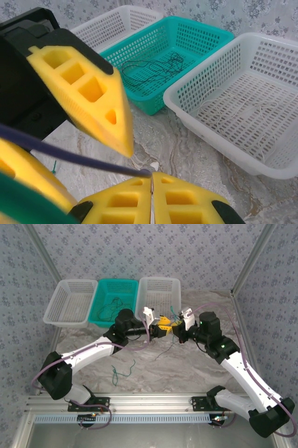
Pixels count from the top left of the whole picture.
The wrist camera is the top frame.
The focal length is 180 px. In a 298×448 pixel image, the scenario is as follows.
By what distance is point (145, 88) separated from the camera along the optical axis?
0.560 metres

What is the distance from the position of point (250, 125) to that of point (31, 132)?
43.4cm

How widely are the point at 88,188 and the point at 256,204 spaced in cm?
33.2

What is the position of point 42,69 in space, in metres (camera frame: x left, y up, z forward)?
(0.049, 0.020, 0.082)

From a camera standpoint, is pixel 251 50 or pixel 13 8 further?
pixel 13 8

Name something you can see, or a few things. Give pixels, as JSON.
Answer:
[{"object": "dark purple cable", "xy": [69, 154]}]

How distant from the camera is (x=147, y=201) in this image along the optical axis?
64mm

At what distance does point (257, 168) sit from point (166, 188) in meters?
0.248

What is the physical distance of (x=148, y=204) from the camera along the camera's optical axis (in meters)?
0.062

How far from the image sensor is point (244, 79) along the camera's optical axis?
1.702 feet

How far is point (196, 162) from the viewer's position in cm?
38.9

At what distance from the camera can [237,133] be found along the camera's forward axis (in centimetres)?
41.3

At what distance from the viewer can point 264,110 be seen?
17.40 inches

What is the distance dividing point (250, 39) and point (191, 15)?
21.5cm

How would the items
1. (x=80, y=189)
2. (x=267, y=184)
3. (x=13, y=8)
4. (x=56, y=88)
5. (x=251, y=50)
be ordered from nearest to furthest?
(x=56, y=88) < (x=267, y=184) < (x=80, y=189) < (x=251, y=50) < (x=13, y=8)

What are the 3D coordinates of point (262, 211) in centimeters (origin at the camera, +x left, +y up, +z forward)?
(-19.7, -17.3, 31.5)

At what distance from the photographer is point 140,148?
0.433 metres

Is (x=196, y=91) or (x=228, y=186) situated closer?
(x=228, y=186)
